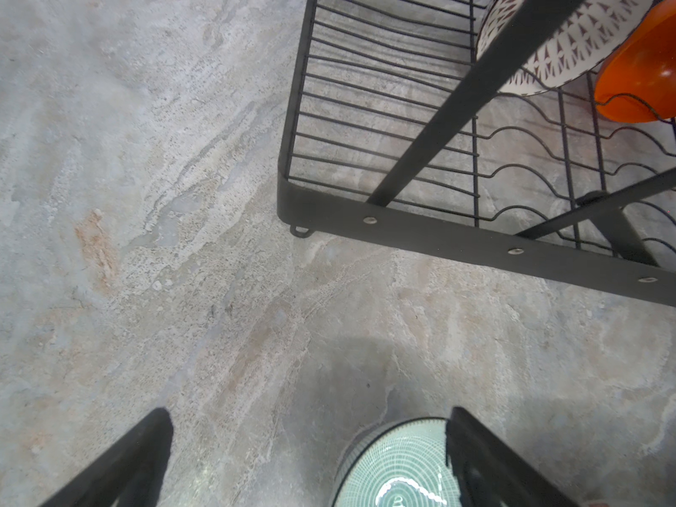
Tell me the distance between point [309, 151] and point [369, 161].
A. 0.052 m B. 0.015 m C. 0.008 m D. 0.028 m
A.
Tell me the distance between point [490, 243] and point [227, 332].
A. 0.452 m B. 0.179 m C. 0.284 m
B.
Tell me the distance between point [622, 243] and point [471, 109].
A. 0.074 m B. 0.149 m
B.
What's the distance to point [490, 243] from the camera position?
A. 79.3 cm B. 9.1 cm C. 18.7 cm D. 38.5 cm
C.
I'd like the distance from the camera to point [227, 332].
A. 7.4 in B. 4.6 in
A.
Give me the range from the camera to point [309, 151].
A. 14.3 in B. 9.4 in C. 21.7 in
B.
